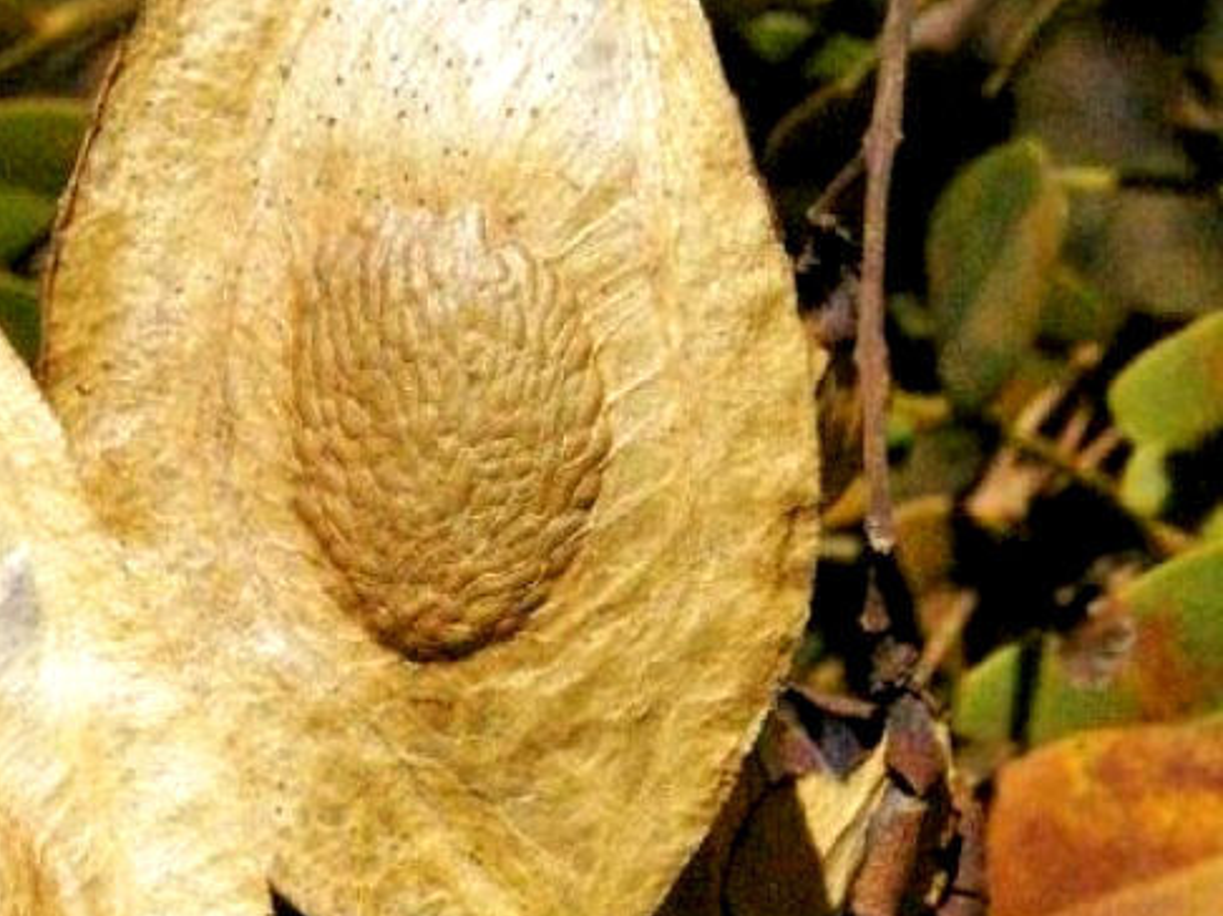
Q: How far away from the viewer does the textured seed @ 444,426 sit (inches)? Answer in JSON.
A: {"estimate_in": 7.7}
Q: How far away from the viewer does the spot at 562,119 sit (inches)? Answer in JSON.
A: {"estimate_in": 7.6}
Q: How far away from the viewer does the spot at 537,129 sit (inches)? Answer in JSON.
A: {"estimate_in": 7.7}
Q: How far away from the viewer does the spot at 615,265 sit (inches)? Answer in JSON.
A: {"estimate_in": 7.6}
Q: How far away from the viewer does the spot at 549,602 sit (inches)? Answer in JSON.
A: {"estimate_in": 7.8}
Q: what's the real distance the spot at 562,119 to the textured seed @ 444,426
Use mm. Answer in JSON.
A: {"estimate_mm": 15}
